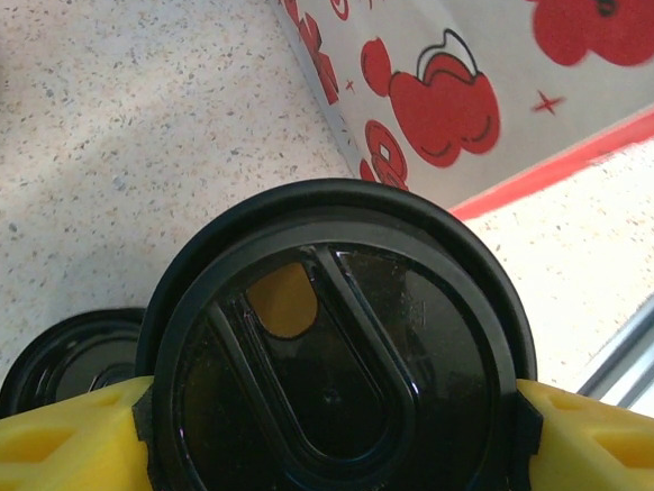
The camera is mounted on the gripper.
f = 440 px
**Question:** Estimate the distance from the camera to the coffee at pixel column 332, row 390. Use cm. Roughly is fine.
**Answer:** 9

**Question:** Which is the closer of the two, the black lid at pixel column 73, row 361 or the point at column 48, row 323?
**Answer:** black lid at pixel column 73, row 361

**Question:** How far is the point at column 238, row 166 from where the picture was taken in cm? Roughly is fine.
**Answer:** 28

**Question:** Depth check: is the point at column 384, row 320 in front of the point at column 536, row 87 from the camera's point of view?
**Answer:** yes

